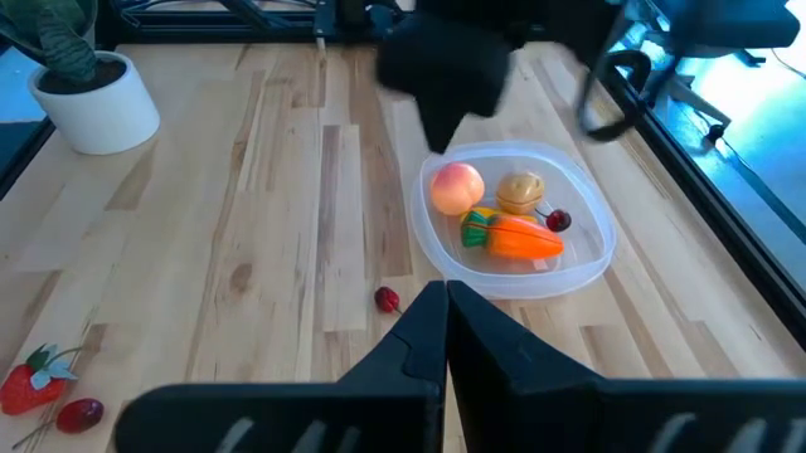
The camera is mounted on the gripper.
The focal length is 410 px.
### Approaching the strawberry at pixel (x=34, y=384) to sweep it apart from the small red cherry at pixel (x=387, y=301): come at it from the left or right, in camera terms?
right

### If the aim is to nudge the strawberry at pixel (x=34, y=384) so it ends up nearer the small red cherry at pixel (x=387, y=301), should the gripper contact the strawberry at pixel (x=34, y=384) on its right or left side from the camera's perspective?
left

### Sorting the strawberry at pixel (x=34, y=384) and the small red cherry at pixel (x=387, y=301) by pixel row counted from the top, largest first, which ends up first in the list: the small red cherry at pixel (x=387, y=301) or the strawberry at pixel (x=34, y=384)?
the strawberry

